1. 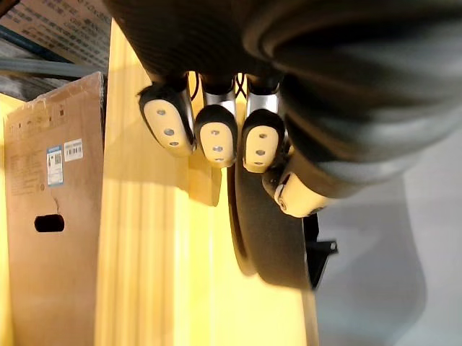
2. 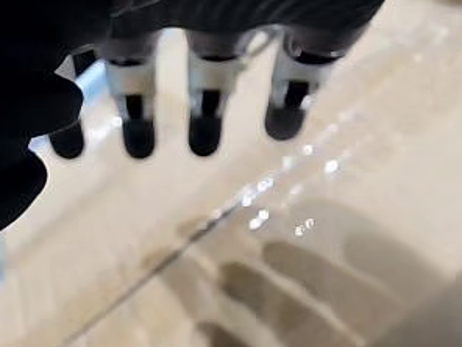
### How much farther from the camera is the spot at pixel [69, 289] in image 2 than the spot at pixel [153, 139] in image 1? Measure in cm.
13

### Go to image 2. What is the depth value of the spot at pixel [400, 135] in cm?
20

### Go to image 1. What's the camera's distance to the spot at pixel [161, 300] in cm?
8

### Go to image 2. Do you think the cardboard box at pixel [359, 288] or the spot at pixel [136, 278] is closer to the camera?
cardboard box at pixel [359, 288]

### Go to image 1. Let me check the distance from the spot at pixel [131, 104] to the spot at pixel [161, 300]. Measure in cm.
8

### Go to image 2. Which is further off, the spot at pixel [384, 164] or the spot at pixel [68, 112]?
spot at pixel [384, 164]

